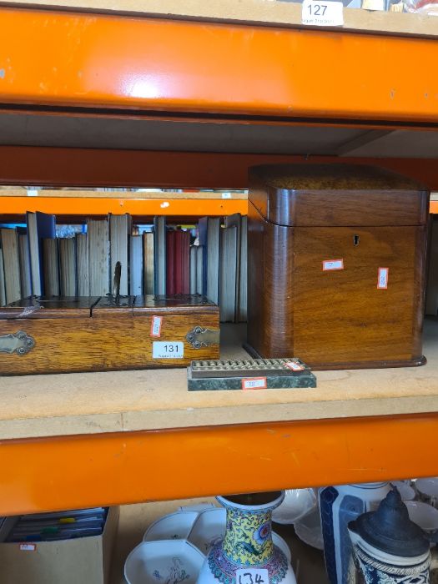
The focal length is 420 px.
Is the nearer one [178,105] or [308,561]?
[178,105]

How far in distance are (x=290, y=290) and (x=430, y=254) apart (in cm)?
62

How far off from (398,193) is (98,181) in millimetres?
764

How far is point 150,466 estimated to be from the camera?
1.57ft

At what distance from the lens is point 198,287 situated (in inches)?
35.3

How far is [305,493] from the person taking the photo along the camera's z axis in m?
1.07

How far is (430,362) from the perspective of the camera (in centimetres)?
66

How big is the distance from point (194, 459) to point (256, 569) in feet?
1.12

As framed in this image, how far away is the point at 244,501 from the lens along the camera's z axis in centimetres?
67

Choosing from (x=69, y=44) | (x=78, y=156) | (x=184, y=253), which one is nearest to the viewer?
(x=69, y=44)

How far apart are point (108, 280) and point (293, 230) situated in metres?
0.42

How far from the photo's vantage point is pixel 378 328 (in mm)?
618

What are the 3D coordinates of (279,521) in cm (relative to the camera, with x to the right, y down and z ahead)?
(14, 54, 98)

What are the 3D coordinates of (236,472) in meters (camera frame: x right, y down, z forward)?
(0.02, 0.21, 0.50)

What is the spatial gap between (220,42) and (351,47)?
6.3 inches

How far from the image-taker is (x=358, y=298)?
60 cm

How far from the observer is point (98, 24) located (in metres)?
0.46

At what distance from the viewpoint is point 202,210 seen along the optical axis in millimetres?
2086

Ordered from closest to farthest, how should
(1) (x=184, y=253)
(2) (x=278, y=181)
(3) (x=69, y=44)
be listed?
(3) (x=69, y=44), (2) (x=278, y=181), (1) (x=184, y=253)

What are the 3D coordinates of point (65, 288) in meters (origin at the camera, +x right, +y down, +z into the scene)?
(-0.31, -0.01, 0.83)

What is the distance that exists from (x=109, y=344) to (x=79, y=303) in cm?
10

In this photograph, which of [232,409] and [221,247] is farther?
[221,247]

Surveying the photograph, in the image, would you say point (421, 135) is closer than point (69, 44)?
No
